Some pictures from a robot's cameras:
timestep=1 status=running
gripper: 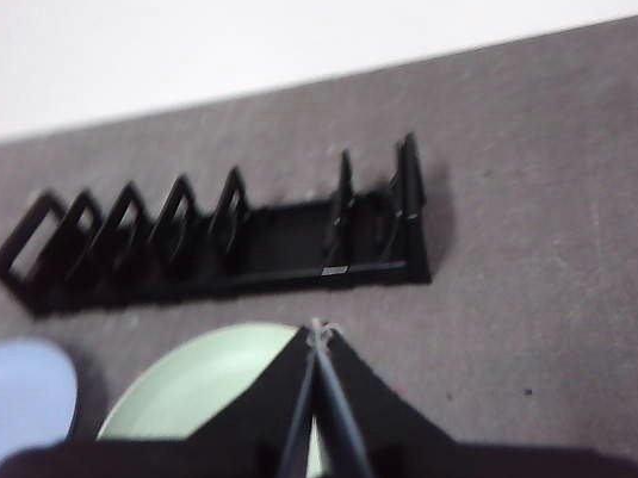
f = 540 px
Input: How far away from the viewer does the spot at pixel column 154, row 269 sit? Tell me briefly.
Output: Maybe 0.542 meters.
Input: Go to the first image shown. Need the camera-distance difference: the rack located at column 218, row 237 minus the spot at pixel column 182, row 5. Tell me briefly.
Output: Close to -0.245 meters.
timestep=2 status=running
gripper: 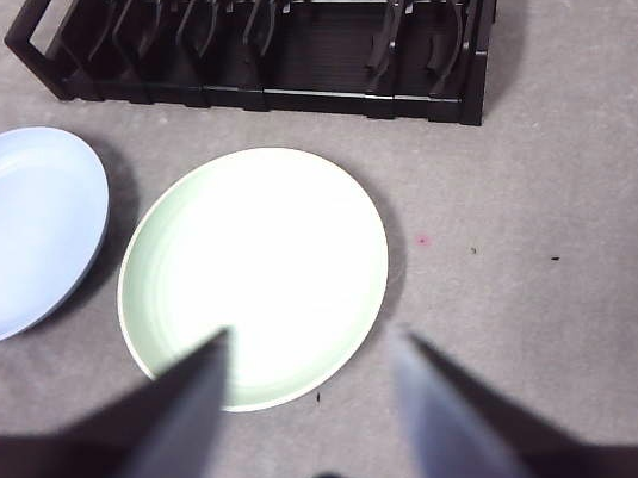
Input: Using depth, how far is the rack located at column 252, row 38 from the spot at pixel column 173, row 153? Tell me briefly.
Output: They're about 0.124 meters apart.
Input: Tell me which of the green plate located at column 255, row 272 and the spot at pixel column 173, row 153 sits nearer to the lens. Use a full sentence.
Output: The nearer one is the green plate located at column 255, row 272.
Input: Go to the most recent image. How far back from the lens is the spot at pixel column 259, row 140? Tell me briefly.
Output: 0.461 meters, roughly.
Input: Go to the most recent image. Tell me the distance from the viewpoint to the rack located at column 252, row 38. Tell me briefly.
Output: It's 0.421 meters away.
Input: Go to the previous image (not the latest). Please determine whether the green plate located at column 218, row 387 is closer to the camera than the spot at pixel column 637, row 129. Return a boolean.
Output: true
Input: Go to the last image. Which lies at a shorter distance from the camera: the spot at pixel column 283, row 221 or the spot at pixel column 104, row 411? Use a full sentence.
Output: The spot at pixel column 104, row 411 is nearer the lens.
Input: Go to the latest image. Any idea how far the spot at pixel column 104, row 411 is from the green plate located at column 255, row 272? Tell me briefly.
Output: Roughly 0.323 meters.
